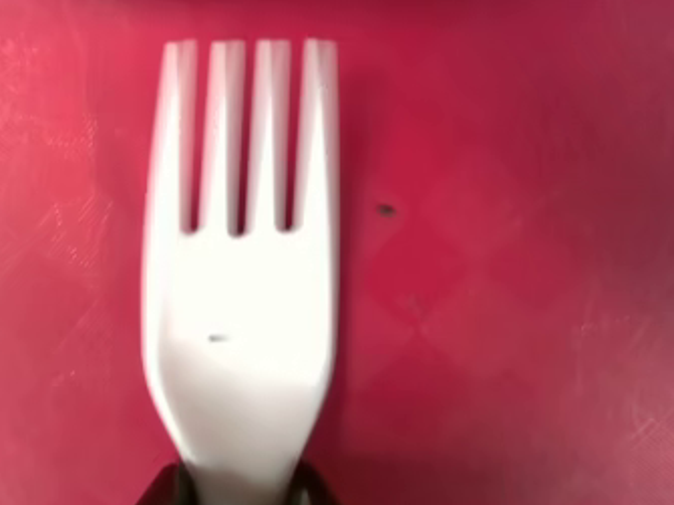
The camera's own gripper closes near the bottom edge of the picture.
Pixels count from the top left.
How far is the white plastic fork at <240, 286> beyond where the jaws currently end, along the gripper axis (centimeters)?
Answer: Approximately 0.5 cm.
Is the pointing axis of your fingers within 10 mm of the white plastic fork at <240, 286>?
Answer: No.
